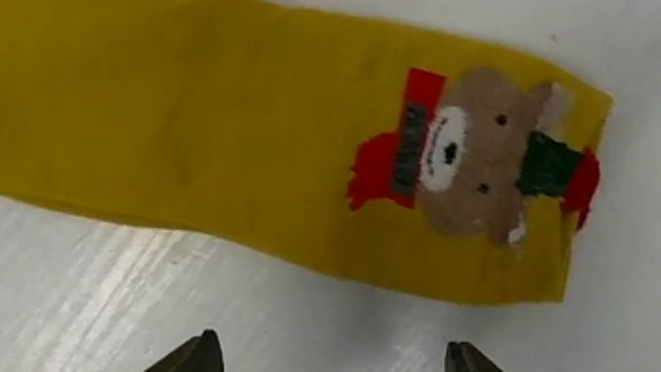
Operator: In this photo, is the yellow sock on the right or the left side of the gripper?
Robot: Left
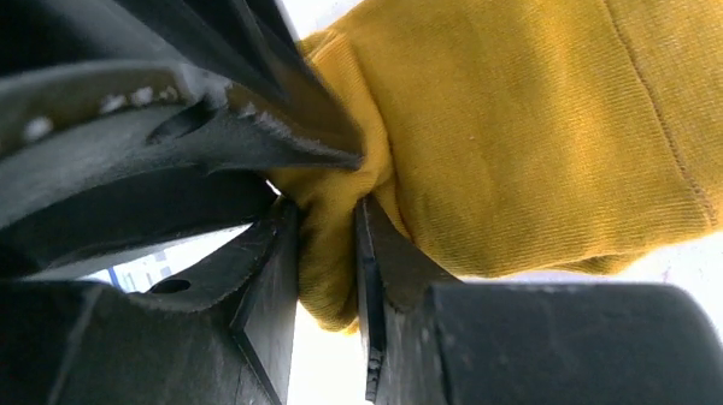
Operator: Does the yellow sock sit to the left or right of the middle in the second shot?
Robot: Right
